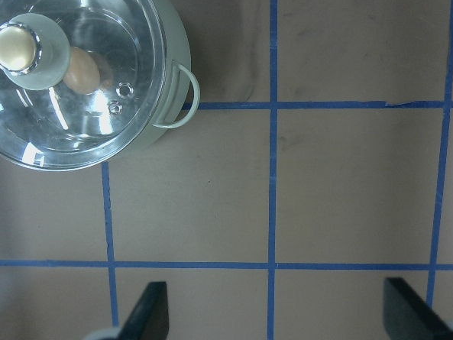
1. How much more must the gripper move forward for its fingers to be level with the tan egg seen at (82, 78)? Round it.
Roughly 24 centimetres ahead of the tips.
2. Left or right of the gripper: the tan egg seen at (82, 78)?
Pretty sure it's left.
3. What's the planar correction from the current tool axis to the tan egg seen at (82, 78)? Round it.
Shift 19 centimetres to the left and 12 centimetres up.
